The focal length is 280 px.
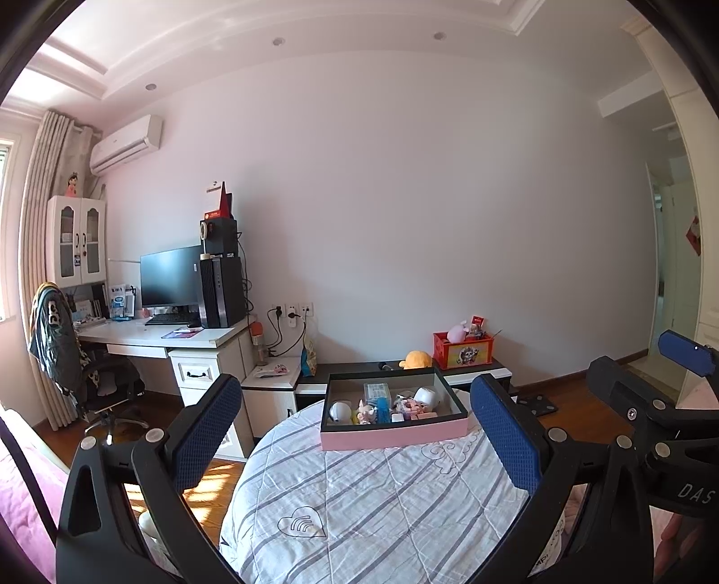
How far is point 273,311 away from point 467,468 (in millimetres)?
1458

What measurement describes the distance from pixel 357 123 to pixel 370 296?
1109 mm

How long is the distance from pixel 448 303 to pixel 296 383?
1.01m

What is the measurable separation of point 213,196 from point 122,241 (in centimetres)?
112.4

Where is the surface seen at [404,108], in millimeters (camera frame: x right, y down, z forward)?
(333, -1243, 1504)

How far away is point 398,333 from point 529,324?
3.160 ft

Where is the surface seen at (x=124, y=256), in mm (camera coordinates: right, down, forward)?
(-1831, -314, 1630)

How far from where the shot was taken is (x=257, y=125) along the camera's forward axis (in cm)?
152.0

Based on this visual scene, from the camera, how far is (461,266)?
5.318ft

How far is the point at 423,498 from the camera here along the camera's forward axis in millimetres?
324

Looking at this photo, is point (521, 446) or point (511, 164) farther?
point (511, 164)

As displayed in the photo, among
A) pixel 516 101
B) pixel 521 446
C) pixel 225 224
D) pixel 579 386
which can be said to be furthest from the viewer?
pixel 579 386

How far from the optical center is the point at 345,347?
1681mm

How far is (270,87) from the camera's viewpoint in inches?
58.26

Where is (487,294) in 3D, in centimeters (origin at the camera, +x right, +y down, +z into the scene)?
(86.0, -1.3, 164.0)

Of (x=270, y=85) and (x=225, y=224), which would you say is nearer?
(x=225, y=224)

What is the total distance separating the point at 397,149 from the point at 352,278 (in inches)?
34.00

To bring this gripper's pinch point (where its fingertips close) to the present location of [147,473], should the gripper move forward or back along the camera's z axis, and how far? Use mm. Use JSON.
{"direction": "back", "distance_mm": 85}

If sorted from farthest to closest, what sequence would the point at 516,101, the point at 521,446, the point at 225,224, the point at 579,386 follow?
the point at 579,386
the point at 516,101
the point at 225,224
the point at 521,446

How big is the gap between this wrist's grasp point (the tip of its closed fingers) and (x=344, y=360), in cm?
160.6

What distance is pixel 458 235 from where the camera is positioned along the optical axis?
1.60 metres

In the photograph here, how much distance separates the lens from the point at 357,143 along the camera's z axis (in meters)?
1.54

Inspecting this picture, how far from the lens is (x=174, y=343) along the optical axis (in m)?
1.13

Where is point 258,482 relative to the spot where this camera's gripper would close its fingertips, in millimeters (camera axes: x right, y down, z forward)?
(-157, 273, 231)

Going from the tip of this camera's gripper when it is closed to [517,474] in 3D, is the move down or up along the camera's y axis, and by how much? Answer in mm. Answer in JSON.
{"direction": "down", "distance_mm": 22}

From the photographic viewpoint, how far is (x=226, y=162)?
1.55 metres

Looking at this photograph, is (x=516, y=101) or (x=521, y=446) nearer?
(x=521, y=446)
